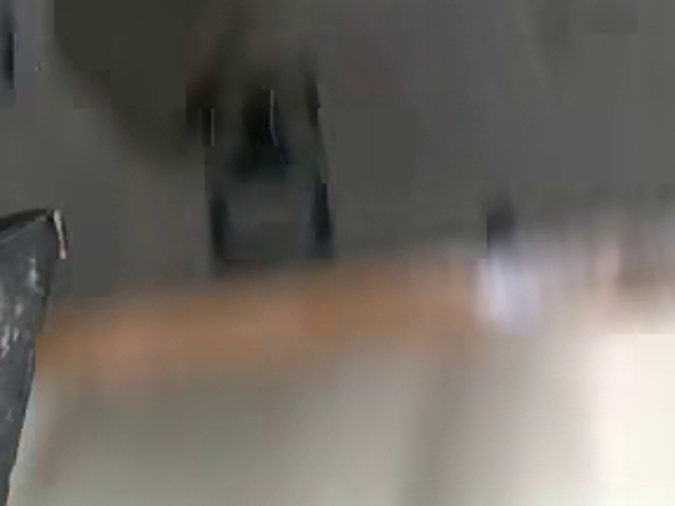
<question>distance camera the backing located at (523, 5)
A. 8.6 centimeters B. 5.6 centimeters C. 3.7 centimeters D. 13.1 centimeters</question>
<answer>D</answer>
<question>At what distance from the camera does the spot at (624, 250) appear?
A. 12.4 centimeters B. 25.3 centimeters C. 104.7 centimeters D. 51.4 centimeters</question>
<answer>A</answer>
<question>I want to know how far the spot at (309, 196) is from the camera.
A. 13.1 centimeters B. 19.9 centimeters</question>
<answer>A</answer>
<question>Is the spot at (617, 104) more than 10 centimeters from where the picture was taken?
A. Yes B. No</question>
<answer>A</answer>
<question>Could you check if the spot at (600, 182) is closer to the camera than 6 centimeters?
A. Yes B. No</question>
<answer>B</answer>
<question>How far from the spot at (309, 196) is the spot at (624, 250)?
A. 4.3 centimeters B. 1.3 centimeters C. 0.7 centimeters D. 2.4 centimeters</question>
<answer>A</answer>
